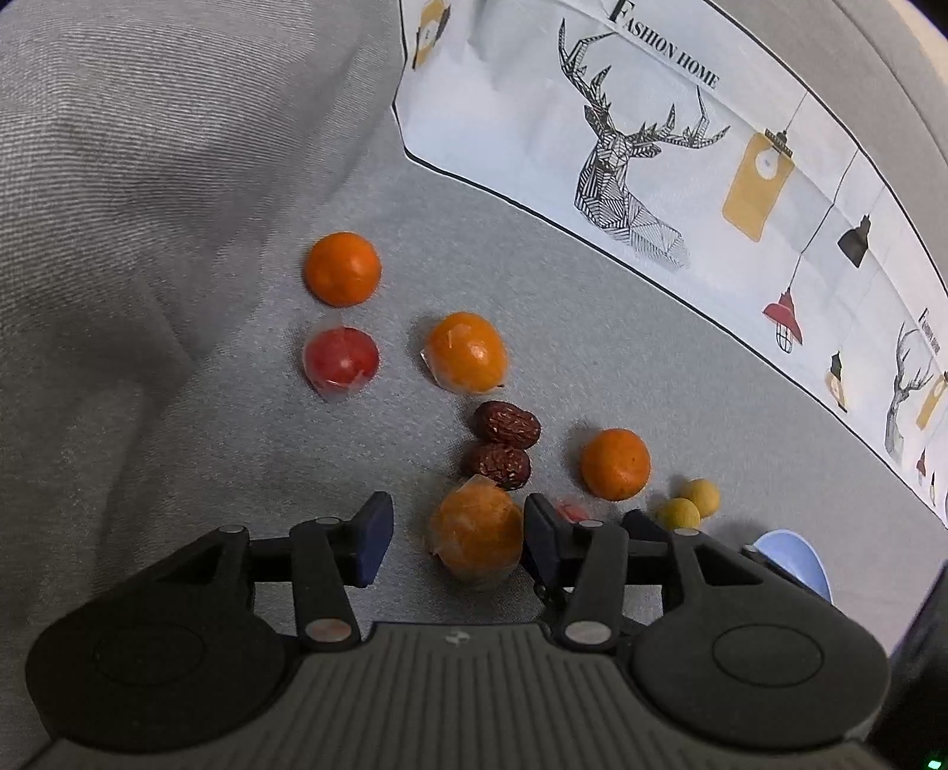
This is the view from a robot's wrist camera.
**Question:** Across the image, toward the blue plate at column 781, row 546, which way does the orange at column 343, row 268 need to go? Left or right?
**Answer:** right

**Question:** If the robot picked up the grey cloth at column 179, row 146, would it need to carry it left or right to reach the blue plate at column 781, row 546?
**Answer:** right

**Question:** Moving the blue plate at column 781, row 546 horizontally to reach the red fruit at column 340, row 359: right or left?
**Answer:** left

